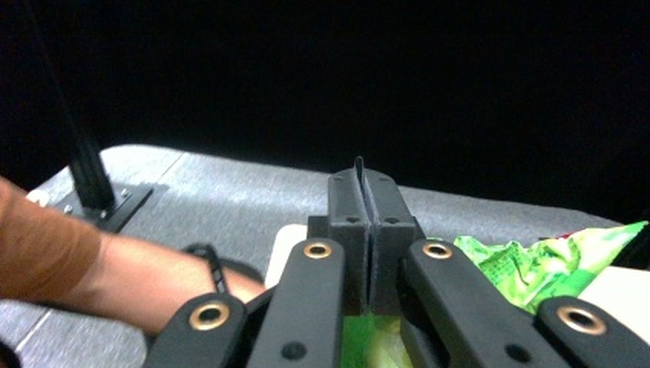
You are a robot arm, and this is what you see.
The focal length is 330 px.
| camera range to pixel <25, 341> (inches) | 38.8 |
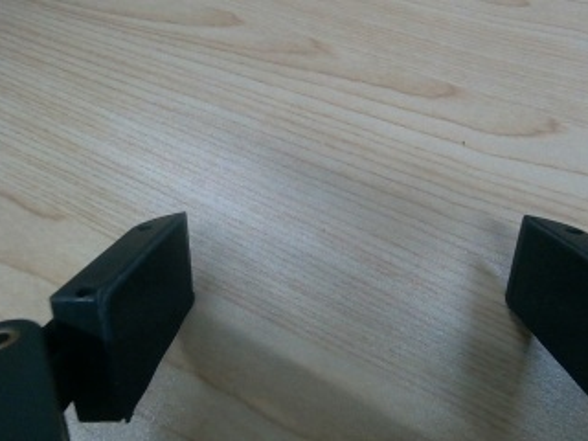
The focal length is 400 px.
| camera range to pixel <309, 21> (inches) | 5.9 |
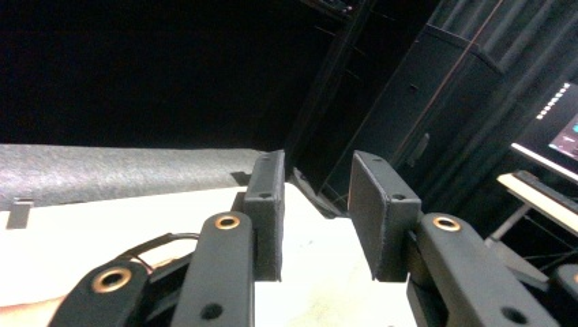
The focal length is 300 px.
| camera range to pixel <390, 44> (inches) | 57.1 |
